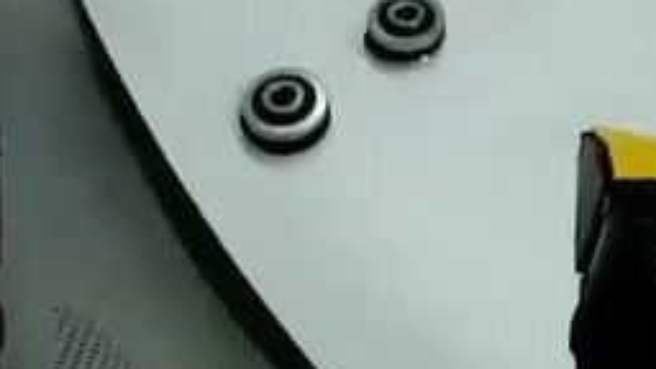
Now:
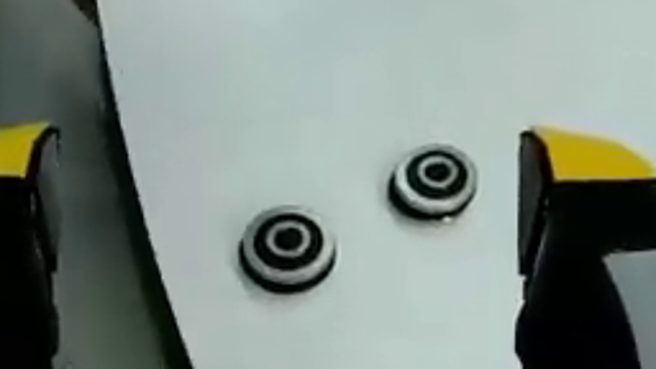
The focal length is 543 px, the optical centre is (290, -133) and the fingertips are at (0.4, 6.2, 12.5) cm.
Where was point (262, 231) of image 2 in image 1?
[257, 95]
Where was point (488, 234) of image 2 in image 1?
[467, 66]
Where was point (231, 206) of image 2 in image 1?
[222, 84]
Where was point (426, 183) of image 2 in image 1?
[398, 24]
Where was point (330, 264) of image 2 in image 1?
[327, 113]
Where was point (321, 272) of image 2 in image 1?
[320, 123]
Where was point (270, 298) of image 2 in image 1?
[277, 160]
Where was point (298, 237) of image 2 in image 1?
[292, 93]
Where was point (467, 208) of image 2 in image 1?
[441, 47]
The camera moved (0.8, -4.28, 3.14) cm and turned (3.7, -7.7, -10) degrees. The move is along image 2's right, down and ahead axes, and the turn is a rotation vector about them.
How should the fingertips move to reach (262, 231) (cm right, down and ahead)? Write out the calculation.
In image 1: (257, 95)
Lens distortion: too large to triangulate
Depth ≈ 20.7 cm
Right of the camera ≈ -1.3 cm
Down from the camera ≈ 16.6 cm
From the fingertips = (right, down, depth) - fingertips = (-1.3, 16.6, 20.7) - (0.4, 6.2, 12.5) = (-1.7, 10.4, 8.2) cm
Would closing now pinch that exact spot? no
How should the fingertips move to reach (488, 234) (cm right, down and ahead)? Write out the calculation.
In image 1: (467, 66)
Lens distortion: too large to triangulate
Depth ≈ 21.0 cm
Right of the camera ≈ 9.8 cm
Down from the camera ≈ 18.1 cm
From the fingertips = (right, down, depth) - fingertips = (9.8, 18.1, 21.0) - (0.4, 6.2, 12.5) = (9.4, 11.9, 8.5) cm
Would closing now pinch that exact spot? no
